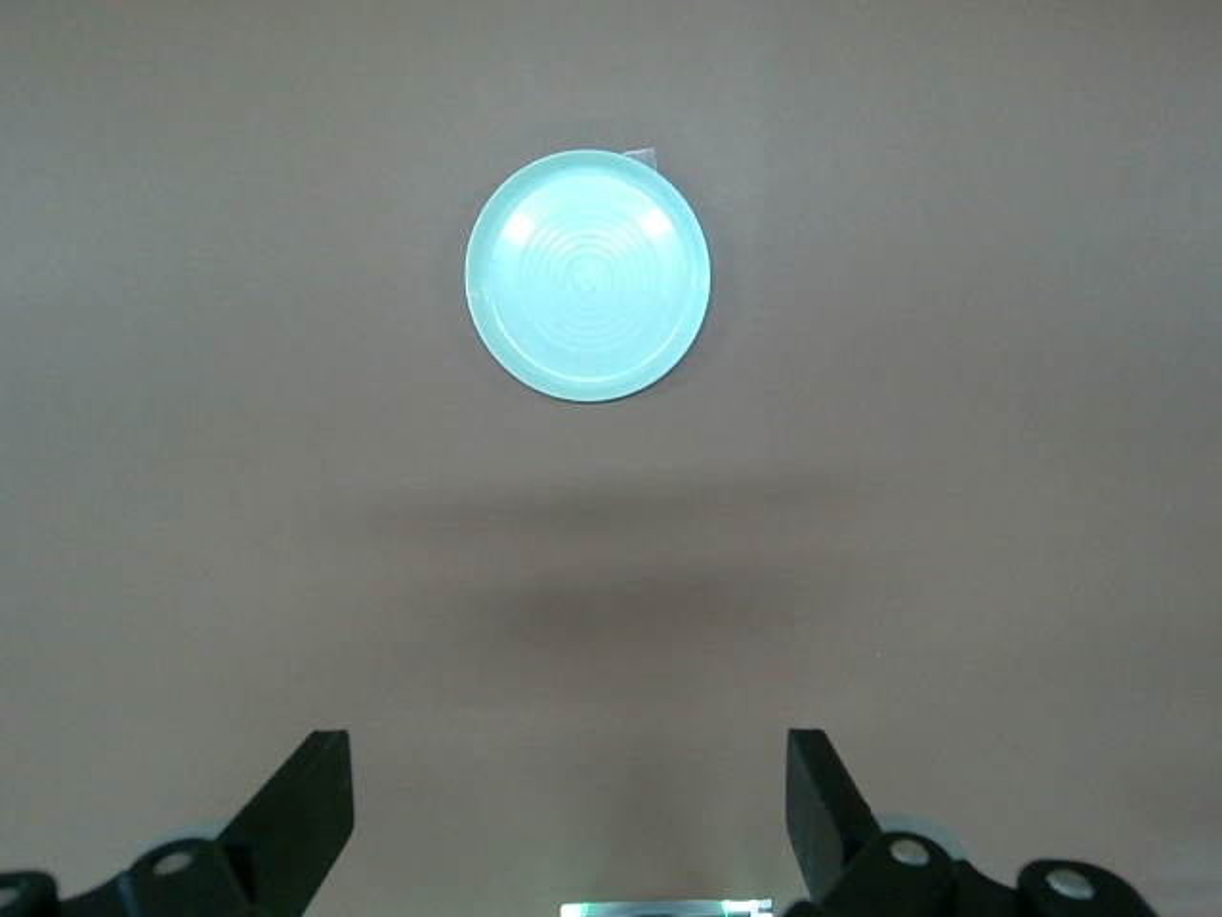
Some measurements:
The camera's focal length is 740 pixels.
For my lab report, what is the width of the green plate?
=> ~18.6 cm
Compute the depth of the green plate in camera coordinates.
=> ~56.8 cm
